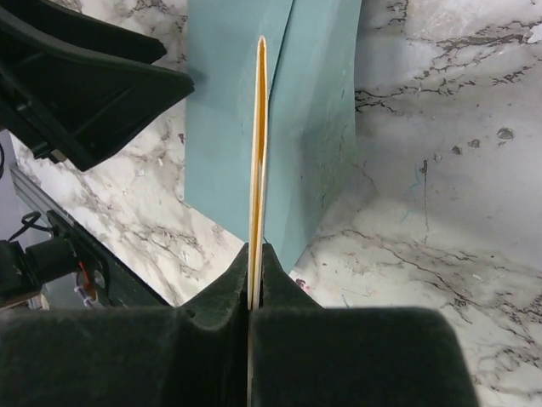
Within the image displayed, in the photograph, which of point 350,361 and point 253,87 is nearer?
point 350,361

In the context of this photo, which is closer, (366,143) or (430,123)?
(430,123)

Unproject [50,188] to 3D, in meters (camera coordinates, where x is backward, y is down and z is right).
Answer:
(-0.560, -0.025, -0.372)

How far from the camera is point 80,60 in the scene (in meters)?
0.17

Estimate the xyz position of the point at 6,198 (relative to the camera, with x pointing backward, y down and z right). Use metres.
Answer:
(-0.703, -0.010, -0.561)

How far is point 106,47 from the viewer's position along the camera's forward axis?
0.774 ft

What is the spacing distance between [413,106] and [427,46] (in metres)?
0.03

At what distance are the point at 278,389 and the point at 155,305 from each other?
0.44 metres

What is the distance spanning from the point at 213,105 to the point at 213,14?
5.8 cm

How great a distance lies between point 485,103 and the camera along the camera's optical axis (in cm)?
13.8

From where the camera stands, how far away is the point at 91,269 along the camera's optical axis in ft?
1.69

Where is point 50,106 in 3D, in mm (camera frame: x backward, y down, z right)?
(-178, -52, -118)

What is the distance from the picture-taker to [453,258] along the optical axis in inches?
6.51

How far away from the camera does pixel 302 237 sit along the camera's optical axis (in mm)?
224

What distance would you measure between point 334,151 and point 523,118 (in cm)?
8.6

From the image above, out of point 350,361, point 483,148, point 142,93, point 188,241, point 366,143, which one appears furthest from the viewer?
point 188,241

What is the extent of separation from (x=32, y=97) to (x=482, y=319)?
25.0 centimetres

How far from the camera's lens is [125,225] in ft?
1.33

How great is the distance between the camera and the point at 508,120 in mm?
135

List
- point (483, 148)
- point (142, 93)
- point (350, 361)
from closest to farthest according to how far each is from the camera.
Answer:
point (350, 361), point (483, 148), point (142, 93)

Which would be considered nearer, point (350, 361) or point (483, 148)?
point (350, 361)

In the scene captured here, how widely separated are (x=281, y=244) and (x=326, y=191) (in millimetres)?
59

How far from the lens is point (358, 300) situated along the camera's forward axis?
0.21m
